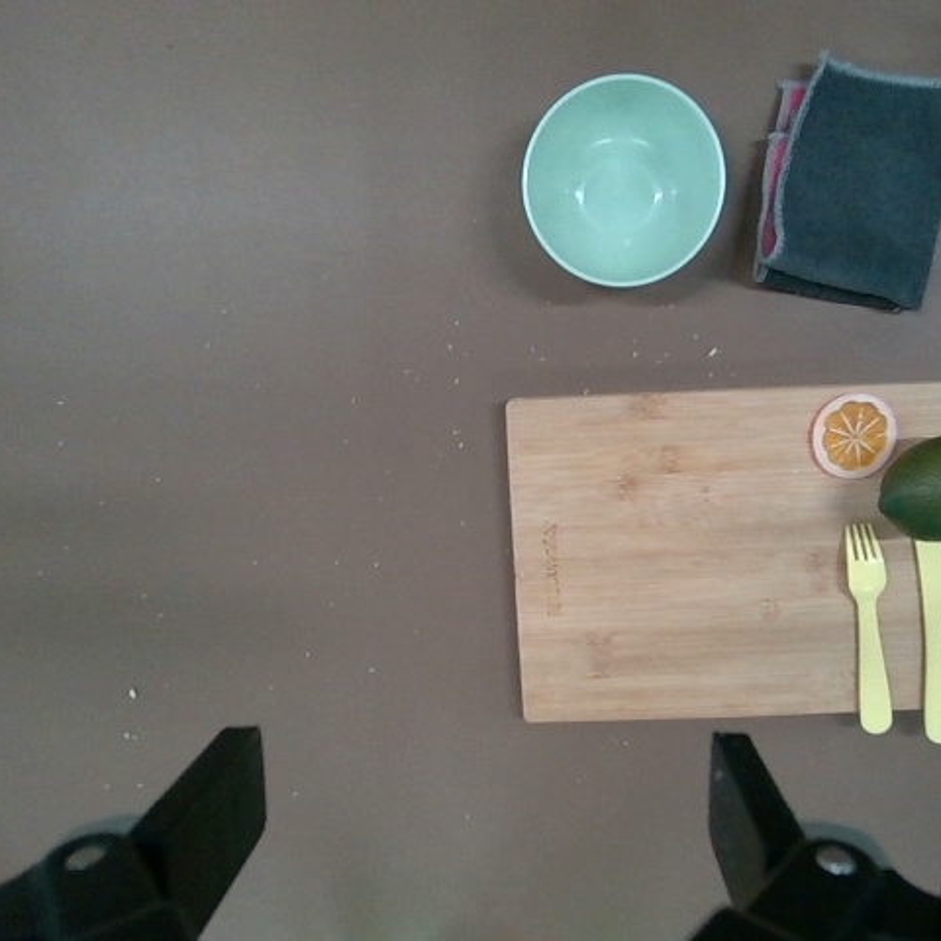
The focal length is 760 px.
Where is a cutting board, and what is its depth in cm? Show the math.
Location: (681, 520)
Endpoints: (750, 391), (762, 714)
Apparent span = √((762 − 750)² + (714 − 391)²) = 323 px
Physical span ≈ 23.5 cm
Depth = focal length × physical span / apparent span = 760 × 23.5 / 323 = 55.3 cm
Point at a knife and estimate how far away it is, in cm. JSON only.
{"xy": [934, 563], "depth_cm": 51.9}
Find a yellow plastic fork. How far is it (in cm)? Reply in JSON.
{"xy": [867, 573], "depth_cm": 51.4}
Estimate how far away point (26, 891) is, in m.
0.100
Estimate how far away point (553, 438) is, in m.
0.516
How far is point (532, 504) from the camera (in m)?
0.525
